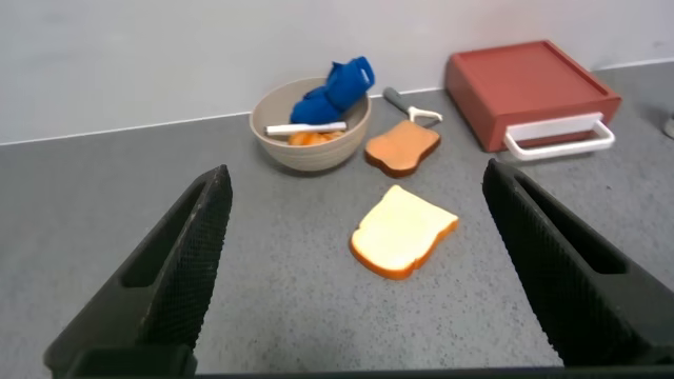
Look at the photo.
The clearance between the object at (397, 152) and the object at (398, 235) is 3.2 centimetres.
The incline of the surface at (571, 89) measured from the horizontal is 1°.
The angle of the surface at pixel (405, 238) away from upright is 89°.
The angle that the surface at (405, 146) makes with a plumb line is 88°.
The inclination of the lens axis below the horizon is 47°.
